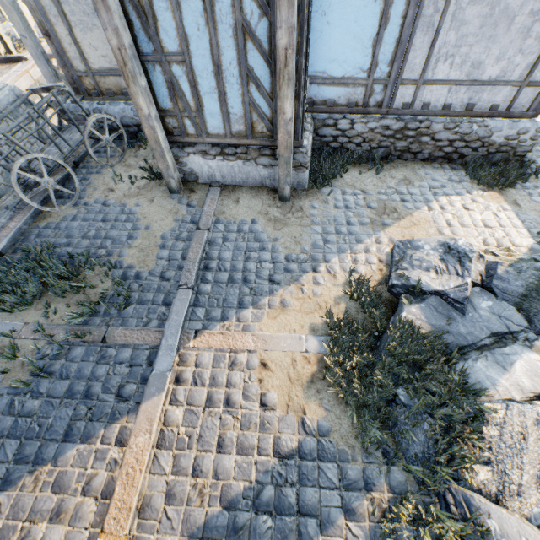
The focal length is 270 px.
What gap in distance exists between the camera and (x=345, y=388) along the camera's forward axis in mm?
3543

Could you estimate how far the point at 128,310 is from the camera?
4.55 m

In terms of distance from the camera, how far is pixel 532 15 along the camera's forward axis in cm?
469

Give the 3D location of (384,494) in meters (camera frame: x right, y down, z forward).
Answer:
(1.28, 2.51, 3.02)

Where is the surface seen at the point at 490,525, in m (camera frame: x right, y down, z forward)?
(2.25, 2.60, 2.75)

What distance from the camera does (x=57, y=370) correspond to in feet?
13.1

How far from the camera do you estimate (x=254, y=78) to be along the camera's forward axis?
467 cm

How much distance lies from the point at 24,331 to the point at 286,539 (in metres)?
4.81

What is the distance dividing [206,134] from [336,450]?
5938mm

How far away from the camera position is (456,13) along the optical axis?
480 cm

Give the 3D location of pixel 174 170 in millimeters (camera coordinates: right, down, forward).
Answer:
(-2123, -2216, 5984)

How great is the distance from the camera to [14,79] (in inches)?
444

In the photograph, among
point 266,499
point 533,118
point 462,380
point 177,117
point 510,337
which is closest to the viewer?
point 266,499

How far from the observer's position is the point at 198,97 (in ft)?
16.7

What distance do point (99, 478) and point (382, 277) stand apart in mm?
4893

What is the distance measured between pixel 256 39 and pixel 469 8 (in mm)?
3864

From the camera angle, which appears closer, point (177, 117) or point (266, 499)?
point (266, 499)

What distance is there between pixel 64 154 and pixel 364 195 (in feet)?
22.6

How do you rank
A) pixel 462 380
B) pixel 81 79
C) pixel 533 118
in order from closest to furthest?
pixel 462 380, pixel 533 118, pixel 81 79

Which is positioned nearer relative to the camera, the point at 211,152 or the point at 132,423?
the point at 132,423

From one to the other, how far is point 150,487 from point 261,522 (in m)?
1.33

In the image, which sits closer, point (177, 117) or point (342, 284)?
point (342, 284)

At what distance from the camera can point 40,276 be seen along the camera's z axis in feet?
16.2
